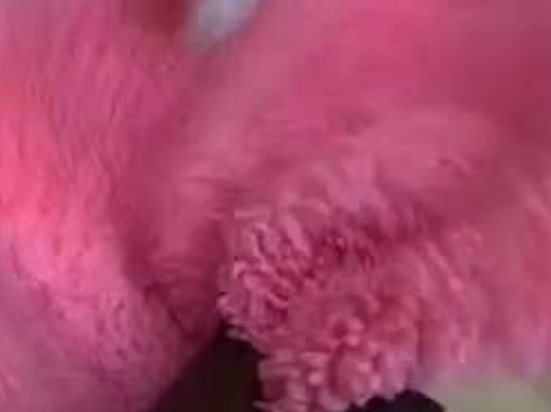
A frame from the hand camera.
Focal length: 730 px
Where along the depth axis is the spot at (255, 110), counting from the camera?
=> 11.4cm.
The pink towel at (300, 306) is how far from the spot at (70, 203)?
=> 4.3cm.
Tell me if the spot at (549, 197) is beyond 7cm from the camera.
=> Yes.
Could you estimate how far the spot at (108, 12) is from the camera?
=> 11.5cm.
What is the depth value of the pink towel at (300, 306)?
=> 10.1cm.
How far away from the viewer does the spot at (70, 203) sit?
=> 11.7cm.
